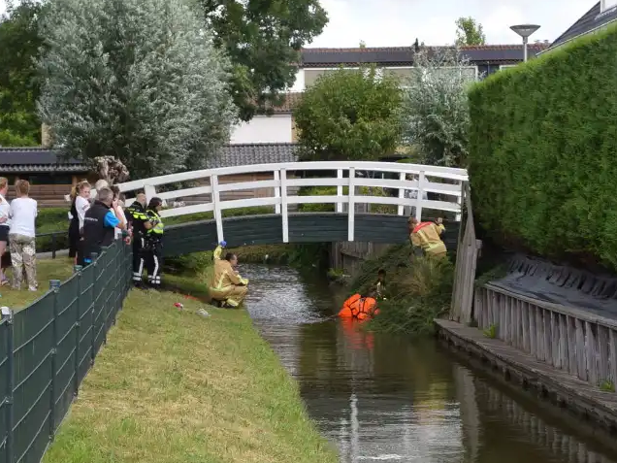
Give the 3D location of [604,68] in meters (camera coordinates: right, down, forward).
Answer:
(3.57, -1.97, 16.09)

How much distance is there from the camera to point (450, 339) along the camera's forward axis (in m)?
22.3

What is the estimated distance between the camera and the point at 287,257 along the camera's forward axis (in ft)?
161

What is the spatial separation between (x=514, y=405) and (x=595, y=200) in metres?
2.68

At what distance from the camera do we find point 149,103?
3172 cm

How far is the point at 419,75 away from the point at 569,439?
87.0 ft

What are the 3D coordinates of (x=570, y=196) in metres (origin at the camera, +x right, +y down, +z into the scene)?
(3.45, -0.46, 17.58)

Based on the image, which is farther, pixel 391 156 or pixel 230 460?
pixel 391 156

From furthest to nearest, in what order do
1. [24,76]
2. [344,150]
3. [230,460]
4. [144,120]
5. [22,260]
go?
[344,150]
[24,76]
[144,120]
[22,260]
[230,460]

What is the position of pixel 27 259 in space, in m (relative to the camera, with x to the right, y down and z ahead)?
(-4.26, 0.43, 19.88)

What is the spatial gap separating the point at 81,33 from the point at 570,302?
701 inches

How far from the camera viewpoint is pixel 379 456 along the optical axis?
12.6 metres

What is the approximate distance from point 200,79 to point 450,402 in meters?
18.0

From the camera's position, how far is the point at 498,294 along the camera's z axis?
20.9 m

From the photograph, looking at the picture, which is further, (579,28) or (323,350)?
(579,28)

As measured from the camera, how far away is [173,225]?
27353mm

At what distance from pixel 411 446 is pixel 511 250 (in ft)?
30.7

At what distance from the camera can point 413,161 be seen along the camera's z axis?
135 feet

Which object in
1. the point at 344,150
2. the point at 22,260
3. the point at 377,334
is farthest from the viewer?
the point at 344,150

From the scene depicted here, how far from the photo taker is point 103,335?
50.6 feet

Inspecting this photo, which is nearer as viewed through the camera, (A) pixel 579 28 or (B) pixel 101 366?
(B) pixel 101 366

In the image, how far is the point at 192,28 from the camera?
3308cm

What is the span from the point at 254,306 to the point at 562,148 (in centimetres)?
1297
